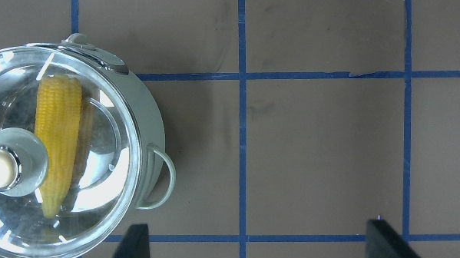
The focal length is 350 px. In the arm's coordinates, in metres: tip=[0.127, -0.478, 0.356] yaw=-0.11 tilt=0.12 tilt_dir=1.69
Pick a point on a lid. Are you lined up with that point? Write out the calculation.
Lid: pixel (61, 149)
Where the gripper would land: (244, 142)
Offset right in the picture: about -0.211 m
Offset up in the picture: about 0.008 m
Picture right, in the arm's axes = (cos(yaw), sin(yaw)) = (cos(-0.11), sin(-0.11)) = (0.994, -0.110)
Picture up, in the arm's axes = (-sin(yaw), cos(yaw)) = (0.110, 0.994)
Move = offset right * picture right + offset up * picture up = -0.211 * (0.994, -0.110) + 0.008 * (0.110, 0.994) = (-0.209, 0.031) m
Goal = tip + move = (0.127, -0.478) + (-0.209, 0.031) = (-0.082, -0.447) m
Length of the move = sqrt((-0.209)^2 + 0.031^2) = 0.211 m
Lined up (within 0.02 m)? 0.211 >= 0.02, so no
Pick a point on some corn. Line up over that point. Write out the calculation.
Corn: pixel (58, 110)
Where the gripper would land: (244, 142)
Offset right in the picture: about -0.216 m
Offset up in the picture: about 0.052 m
Picture right, in the arm's axes = (cos(yaw), sin(yaw)) = (cos(-0.11), sin(-0.11)) = (0.994, -0.110)
Picture up, in the arm's axes = (-sin(yaw), cos(yaw)) = (0.110, 0.994)
Move = offset right * picture right + offset up * picture up = -0.216 * (0.994, -0.110) + 0.052 * (0.110, 0.994) = (-0.209, 0.075) m
Goal = tip + move = (0.127, -0.478) + (-0.209, 0.075) = (-0.082, -0.403) m
Length of the move = sqrt((-0.209)^2 + 0.075^2) = 0.222 m
Lined up before the move (within 0.02 m)? 0.222 >= 0.02, so no
